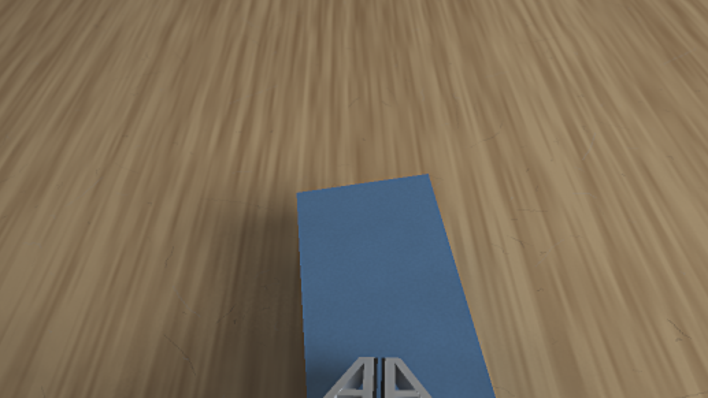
Do I correct left or right to get aligned with the spot at pixel (96, 133)? Answer: left
How far must the fingertips go to be at the block? Give it in centimeters. Leave out the unit. Answer: 2.9
fingers -> the spot at pixel (548, 64): lateral, vertical, depth? Give it in centimeters. Leave out the unit. Count left and down and forward as positive. Answer: (-7.2, -4.1, 17.0)
What's the distance from the claw tips to the spot at pixel (271, 134)? Give it in centimeters. Leave out the unit. Answer: 14.3
From the end effector's own viewpoint, up or down to point at the spot at pixel (96, 133)? Answer: up
